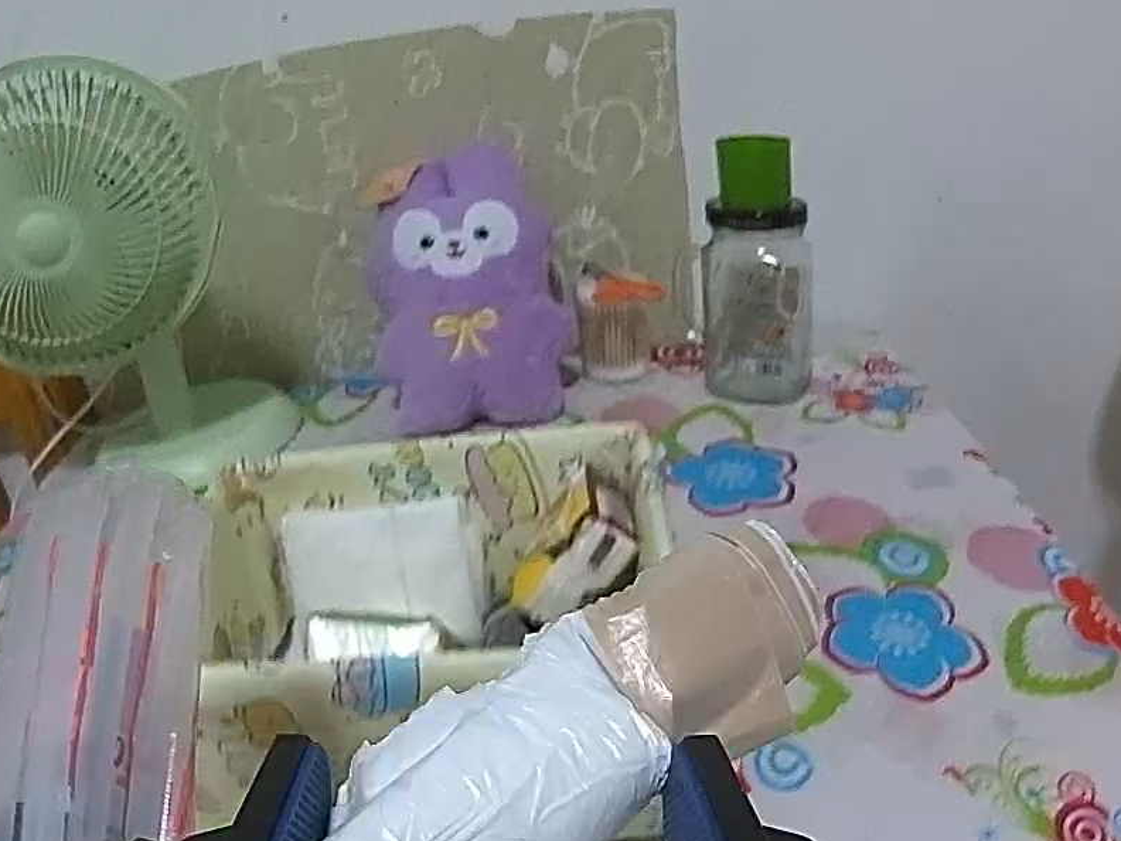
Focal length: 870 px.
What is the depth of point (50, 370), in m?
0.540
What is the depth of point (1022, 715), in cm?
32.6
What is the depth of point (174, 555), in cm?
17.0
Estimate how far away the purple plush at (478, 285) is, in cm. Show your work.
True span ≈ 12.7 cm
Opposite edges: (374, 298), (546, 278)
Apparent span = √((546 − 374)² + (298 − 278)²) = 173 px
Depth = focal length × true span ÷ apparent span = 870 × 12.7 ÷ 173 = 63.9 cm
